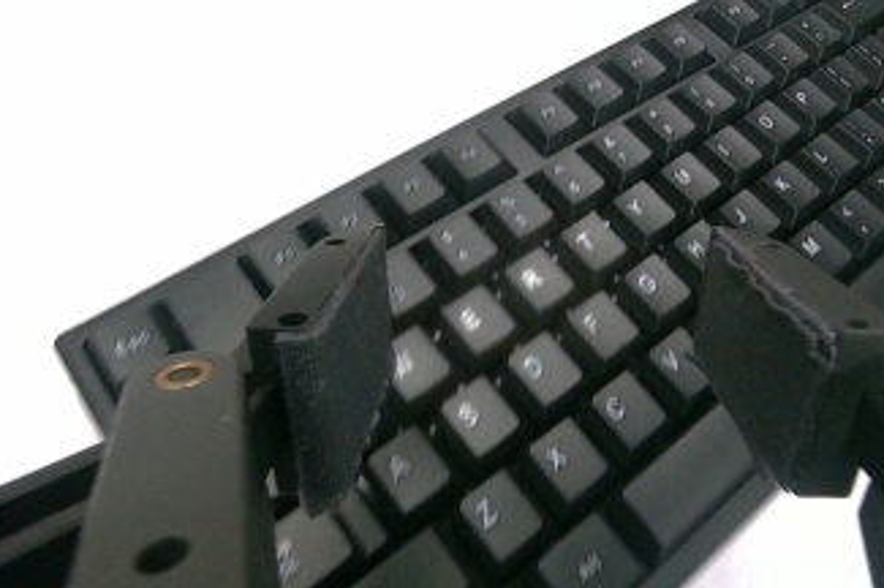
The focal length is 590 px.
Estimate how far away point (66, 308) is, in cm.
15.0
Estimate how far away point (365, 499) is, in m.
0.122
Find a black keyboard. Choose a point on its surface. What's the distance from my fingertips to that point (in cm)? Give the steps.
Where the fingertips would meet: pixel (532, 301), depth ≈ 10.8 cm
Black keyboard: pixel (855, 129), depth ≈ 18.1 cm
Forward = object depth - fingertip depth = 18.1 - 10.8 = 7.3 cm
Right of the fingertips ≈ 10.3 cm
Down from the fingertips ≈ -5.6 cm
Distance = sqrt(forward^2 + right^2 + down^2) = sqrt(7.3^2 + 10.3^2 + (-5.6)^2) = 13.8 cm
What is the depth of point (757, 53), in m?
0.193
